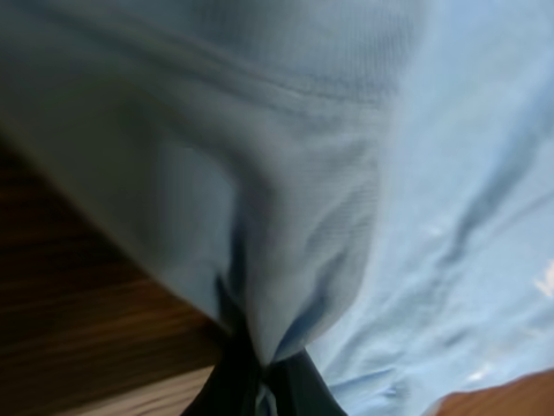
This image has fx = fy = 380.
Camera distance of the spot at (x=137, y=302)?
7.8 cm, roughly.

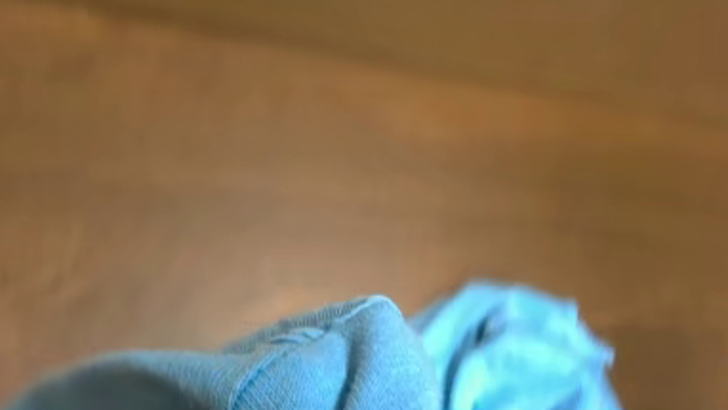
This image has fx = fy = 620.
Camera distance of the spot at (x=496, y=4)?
56.3 cm, roughly.

